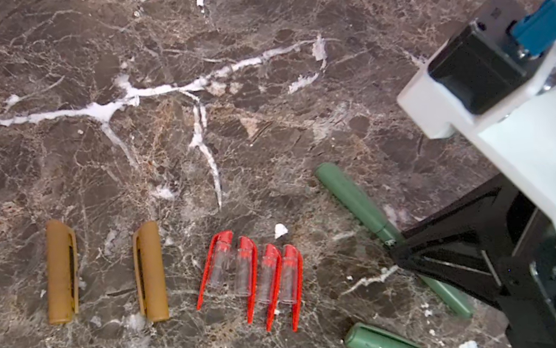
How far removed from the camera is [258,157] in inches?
11.77

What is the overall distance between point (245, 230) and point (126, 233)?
0.261 ft

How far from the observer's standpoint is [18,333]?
0.664ft

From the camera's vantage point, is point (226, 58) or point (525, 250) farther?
point (226, 58)

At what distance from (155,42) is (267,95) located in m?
0.090

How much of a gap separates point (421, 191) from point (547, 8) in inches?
6.36

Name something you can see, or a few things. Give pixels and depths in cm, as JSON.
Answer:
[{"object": "dark marble tabletop", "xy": [62, 44], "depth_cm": 27.9}]

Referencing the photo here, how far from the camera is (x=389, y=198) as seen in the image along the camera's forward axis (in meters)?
0.323

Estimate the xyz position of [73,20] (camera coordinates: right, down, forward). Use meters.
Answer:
(-0.146, -0.102, 0.289)

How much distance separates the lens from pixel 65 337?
0.211 metres

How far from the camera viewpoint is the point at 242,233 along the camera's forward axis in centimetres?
27.4

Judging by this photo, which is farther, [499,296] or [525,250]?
[499,296]

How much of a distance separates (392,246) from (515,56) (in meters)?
0.139

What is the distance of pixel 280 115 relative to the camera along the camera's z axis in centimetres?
31.8

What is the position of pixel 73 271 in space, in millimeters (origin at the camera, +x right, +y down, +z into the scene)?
(-122, 53, 221)

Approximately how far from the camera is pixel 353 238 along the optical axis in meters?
0.301

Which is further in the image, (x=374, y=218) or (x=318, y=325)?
(x=374, y=218)

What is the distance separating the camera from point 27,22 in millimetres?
276
